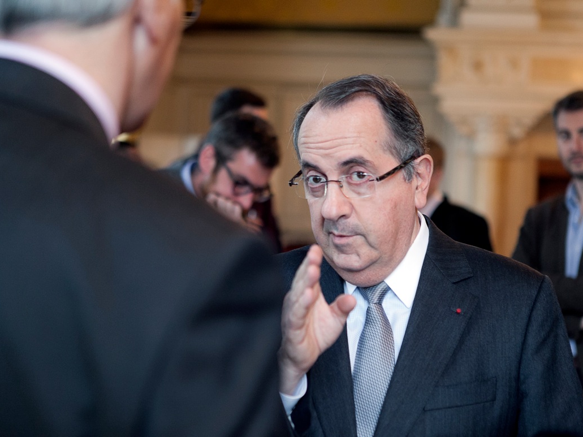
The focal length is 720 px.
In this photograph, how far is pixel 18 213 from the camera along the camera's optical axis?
2.26ft

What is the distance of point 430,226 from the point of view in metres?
1.93

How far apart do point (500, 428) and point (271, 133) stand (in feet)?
7.21

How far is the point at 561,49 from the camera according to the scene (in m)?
6.19

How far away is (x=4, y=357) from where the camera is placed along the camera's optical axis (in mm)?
690

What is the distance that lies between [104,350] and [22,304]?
0.30 ft

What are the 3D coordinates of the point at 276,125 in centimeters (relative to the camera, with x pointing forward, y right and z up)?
(735, -16, 95)

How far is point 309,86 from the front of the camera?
6979 mm

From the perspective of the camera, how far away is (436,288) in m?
1.75

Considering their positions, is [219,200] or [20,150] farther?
[219,200]

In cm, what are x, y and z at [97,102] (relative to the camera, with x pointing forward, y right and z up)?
(80, -21, 13)

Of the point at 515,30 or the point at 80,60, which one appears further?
the point at 515,30

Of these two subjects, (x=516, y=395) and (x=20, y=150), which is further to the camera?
(x=516, y=395)

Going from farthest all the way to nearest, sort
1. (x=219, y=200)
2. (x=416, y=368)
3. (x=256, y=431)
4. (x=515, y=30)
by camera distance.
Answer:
(x=515, y=30)
(x=219, y=200)
(x=416, y=368)
(x=256, y=431)

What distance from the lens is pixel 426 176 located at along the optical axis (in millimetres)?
1903

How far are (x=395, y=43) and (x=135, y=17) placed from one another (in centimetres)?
647

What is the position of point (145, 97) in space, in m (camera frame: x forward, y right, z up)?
(0.86, -0.17, 0.14)

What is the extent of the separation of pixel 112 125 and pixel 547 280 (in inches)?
51.9

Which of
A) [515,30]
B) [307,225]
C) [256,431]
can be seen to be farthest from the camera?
[307,225]

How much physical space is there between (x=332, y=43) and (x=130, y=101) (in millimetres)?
6474

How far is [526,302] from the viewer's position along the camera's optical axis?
1.73m

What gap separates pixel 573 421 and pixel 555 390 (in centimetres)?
8

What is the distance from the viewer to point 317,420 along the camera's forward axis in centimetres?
161
